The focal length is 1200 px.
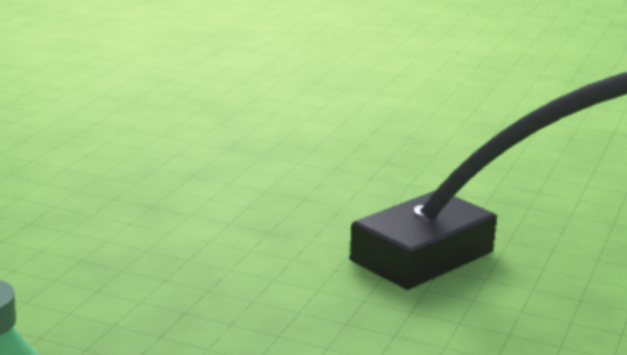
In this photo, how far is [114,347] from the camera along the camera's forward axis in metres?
0.771

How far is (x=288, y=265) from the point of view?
883 mm

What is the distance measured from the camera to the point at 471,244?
0.888 metres

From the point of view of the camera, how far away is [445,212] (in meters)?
0.896

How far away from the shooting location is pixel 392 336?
79.6cm

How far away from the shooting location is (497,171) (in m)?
1.061

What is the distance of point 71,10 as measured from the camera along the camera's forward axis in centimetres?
148.2

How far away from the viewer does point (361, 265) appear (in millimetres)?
882

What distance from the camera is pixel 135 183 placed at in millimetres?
1010

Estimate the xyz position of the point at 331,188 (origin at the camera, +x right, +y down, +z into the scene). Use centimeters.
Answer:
(1.5, 0.9, 101.5)
